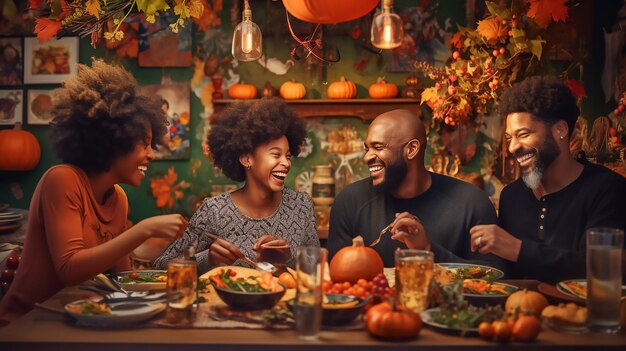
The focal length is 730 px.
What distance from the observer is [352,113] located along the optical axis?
6336mm

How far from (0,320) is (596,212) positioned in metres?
2.53

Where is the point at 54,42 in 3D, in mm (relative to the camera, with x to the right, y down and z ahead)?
(-2272, -1169, 6457)

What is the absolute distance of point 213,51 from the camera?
6.43m

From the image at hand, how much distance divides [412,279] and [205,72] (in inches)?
176

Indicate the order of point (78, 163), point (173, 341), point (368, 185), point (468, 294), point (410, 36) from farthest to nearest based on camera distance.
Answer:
point (410, 36)
point (368, 185)
point (78, 163)
point (468, 294)
point (173, 341)

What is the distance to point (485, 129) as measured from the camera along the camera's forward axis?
6.34m

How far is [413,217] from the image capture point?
3.08 meters

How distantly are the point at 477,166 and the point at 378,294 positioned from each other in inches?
164

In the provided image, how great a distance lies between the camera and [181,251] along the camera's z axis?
3.50 metres

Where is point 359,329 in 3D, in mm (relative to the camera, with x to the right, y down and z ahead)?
(136, 452, 2156)

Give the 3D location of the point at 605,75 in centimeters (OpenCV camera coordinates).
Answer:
(243, -83, 611)

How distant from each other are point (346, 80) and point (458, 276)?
3801 mm

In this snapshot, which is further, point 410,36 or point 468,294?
point 410,36

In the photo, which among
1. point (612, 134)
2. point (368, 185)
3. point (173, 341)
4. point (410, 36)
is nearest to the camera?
point (173, 341)

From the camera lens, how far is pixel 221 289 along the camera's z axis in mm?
2320

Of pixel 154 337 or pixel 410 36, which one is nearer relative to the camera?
pixel 154 337

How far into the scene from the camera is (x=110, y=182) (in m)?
3.14

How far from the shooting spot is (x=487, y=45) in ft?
17.3

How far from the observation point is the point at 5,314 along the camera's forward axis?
9.52 ft

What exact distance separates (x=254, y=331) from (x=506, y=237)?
1.13 m

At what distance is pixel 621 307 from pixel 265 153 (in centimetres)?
196

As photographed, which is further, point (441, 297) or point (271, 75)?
point (271, 75)
